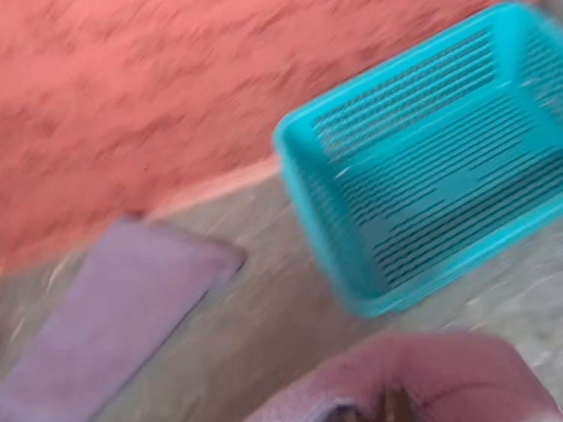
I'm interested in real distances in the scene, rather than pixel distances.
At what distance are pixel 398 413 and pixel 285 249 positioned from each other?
553mm

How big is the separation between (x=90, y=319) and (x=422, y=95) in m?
0.49

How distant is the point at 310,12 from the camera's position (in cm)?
55.0

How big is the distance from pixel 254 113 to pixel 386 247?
233 mm

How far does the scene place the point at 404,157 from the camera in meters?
0.64

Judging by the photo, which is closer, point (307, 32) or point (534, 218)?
point (534, 218)

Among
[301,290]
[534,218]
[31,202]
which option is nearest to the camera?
[534,218]

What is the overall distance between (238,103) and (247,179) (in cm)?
11.8

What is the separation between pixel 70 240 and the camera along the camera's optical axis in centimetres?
77.7

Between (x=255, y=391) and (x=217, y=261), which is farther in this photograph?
(x=217, y=261)

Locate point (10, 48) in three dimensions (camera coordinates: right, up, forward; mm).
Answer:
(-268, 157, 542)

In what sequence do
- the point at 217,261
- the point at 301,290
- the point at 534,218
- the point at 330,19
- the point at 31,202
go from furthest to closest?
the point at 31,202
the point at 217,261
the point at 301,290
the point at 330,19
the point at 534,218

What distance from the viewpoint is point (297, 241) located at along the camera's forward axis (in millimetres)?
640

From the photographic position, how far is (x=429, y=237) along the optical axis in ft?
1.88

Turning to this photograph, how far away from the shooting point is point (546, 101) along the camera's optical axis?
583mm

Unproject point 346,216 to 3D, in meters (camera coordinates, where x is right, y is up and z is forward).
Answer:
(0.082, -0.004, 0.622)

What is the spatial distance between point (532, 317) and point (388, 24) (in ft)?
1.13

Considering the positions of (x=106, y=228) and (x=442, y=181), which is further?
(x=106, y=228)

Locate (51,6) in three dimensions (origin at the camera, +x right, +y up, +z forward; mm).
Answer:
(-219, 189, 511)

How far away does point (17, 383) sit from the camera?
68.1 centimetres

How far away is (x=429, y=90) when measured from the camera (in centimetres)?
62.1

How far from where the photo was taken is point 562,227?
52.6 cm

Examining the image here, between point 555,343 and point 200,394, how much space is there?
37.0 centimetres
